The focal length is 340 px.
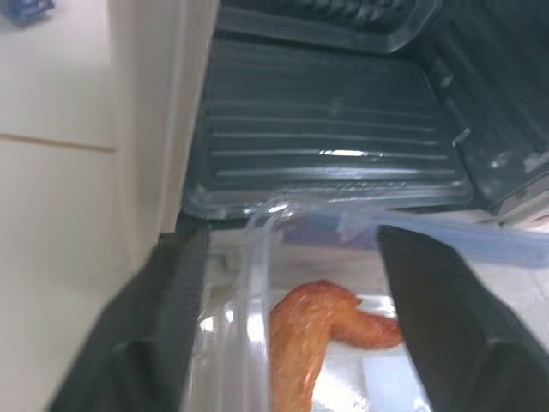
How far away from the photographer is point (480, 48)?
0.28 metres

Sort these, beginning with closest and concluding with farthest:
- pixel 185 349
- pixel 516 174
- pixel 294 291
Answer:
pixel 185 349, pixel 294 291, pixel 516 174

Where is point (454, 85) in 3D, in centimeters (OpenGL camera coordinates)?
(15.4, 10.5, -28.8)

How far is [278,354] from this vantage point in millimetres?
162

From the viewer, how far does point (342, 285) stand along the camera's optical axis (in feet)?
0.68

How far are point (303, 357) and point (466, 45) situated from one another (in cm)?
28.3

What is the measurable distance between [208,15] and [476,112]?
26.6 cm

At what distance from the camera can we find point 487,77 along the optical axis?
27.0 centimetres

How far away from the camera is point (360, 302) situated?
0.20 m

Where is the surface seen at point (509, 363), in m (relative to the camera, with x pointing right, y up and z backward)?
(0.043, -0.028, -0.061)

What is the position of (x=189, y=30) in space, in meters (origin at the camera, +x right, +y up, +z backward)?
(-0.021, 0.044, -0.084)

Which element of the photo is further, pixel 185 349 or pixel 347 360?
pixel 347 360

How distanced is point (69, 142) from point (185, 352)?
0.21m

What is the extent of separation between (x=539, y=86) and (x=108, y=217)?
1.019ft

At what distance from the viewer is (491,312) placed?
6.4 centimetres

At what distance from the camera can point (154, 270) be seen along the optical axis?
73 millimetres

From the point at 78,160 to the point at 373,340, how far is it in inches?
8.62

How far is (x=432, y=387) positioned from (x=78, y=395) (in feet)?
0.23

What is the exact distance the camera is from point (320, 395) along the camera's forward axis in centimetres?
18.1

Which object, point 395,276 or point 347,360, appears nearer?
point 395,276

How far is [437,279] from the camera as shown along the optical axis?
0.237 feet

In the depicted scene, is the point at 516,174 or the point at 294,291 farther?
the point at 516,174

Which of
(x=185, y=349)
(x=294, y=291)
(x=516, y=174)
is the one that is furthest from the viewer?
(x=516, y=174)
